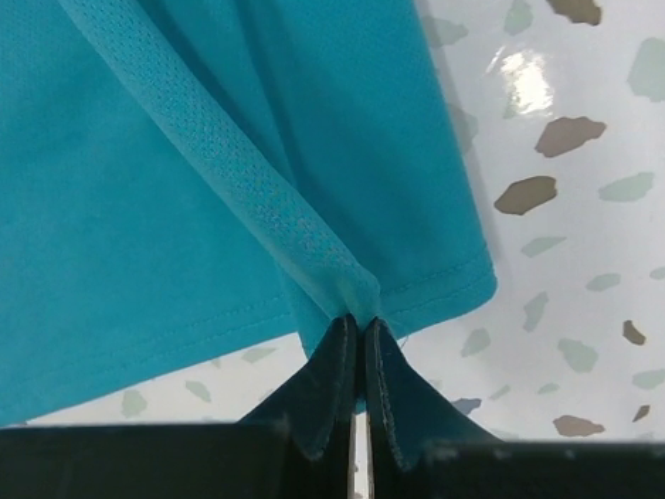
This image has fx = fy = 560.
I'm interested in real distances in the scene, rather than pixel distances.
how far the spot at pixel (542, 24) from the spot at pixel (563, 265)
83 millimetres

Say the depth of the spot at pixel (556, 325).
207 millimetres

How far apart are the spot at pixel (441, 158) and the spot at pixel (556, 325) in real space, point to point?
84 millimetres

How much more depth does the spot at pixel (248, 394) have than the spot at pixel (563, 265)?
50 millimetres

